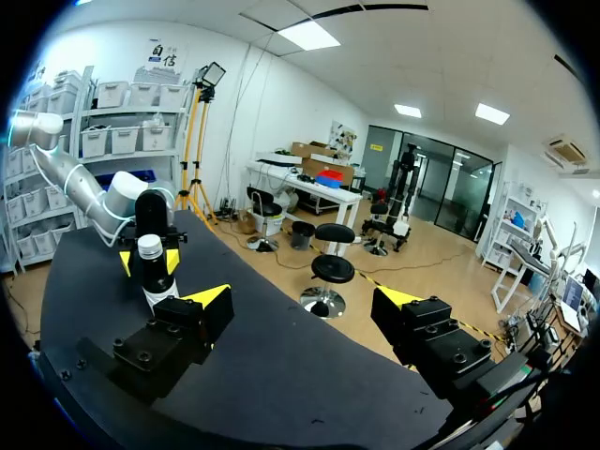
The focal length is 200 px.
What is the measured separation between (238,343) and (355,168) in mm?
4103

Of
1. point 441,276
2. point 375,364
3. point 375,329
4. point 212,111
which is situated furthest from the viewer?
point 441,276

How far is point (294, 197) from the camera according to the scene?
10.790 ft

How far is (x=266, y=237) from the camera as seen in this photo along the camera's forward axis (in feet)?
7.627

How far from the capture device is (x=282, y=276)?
176.6 centimetres

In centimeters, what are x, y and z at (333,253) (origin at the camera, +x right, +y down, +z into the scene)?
(28.2, 30.0, 195.9)

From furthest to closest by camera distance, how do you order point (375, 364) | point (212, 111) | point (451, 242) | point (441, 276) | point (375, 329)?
1. point (451, 242)
2. point (441, 276)
3. point (212, 111)
4. point (375, 329)
5. point (375, 364)

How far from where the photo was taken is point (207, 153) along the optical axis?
2179 mm

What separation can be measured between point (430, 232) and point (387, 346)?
12.251 ft

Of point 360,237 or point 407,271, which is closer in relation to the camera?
point 407,271

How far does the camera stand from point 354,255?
8.055 feet

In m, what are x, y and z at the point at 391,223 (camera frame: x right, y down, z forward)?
(1.345, -0.002, 2.882)

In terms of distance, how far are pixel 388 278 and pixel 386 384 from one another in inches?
77.64

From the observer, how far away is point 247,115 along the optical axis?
2.376 m

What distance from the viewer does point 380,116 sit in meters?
4.709

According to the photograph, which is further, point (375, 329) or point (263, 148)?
point (263, 148)

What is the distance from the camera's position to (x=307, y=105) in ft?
10.336

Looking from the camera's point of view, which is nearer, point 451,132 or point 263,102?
point 263,102

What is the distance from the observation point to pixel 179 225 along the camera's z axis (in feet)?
2.244

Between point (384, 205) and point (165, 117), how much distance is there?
3.083 meters

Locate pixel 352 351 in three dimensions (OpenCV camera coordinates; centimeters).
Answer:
(9.8, 26.7, 34.3)

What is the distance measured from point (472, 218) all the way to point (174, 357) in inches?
236.09

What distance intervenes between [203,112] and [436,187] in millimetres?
5453
